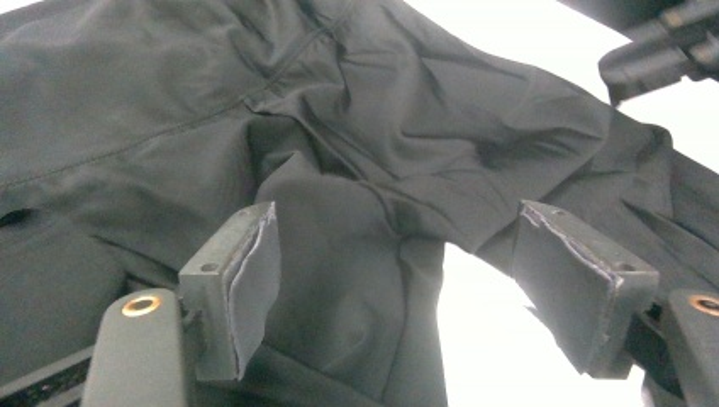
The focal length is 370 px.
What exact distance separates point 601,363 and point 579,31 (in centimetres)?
40.6

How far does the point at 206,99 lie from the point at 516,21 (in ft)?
0.999

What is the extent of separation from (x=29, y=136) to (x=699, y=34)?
0.368m

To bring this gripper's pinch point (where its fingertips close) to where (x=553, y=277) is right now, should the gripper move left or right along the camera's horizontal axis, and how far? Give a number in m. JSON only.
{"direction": "right", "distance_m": 0.034}

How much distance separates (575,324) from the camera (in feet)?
0.243

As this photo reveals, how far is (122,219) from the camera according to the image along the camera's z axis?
159 millimetres

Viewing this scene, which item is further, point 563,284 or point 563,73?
point 563,73

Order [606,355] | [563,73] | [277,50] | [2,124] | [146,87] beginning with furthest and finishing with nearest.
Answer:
[563,73], [277,50], [146,87], [2,124], [606,355]

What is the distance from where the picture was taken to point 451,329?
16.6 centimetres

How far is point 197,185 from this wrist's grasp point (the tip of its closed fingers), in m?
0.104

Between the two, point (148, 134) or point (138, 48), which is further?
point (138, 48)

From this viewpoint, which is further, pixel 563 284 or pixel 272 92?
pixel 272 92

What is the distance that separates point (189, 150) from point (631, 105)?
345mm

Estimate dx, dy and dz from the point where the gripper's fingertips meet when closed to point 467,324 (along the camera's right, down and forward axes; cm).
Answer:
(3.9, 4.8, 5.4)

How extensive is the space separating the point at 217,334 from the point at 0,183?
15.8 cm

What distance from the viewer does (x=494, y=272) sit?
0.610 ft

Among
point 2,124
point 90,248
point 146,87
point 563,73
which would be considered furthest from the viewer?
point 563,73

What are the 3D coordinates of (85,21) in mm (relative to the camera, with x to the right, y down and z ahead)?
(-171, -114, 228)

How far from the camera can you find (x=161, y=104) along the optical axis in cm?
20.2

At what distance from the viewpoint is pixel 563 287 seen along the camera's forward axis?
0.078 meters

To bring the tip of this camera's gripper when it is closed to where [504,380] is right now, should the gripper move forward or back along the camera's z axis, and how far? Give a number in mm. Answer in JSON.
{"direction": "forward", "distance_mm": 42}

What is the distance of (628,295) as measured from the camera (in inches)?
2.56

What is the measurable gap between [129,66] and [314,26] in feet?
0.404

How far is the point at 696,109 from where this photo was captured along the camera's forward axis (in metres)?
0.325

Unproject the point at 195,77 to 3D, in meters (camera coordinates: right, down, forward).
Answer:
(-0.098, -0.076, 0.219)

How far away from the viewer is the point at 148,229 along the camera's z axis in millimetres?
158

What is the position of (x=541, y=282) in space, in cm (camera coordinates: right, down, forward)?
(4.3, 1.9, 8.6)
